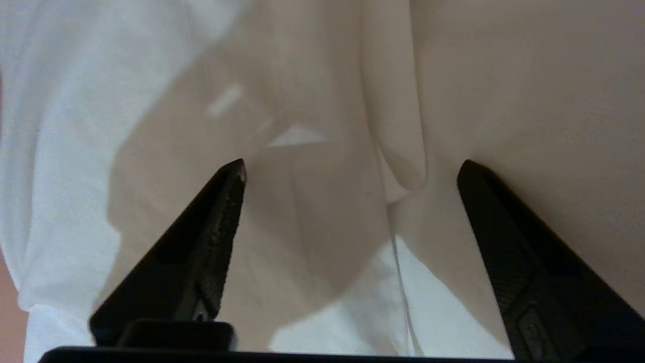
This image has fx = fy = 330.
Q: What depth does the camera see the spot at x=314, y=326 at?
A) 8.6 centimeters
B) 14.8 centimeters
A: B
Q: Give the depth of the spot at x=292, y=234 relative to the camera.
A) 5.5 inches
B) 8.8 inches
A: A
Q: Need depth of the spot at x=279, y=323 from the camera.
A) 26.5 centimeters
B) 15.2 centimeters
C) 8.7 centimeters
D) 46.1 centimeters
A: B
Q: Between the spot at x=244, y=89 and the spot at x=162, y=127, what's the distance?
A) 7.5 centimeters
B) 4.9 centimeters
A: B
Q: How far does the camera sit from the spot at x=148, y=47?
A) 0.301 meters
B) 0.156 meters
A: B
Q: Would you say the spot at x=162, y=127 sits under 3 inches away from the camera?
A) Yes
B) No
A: B
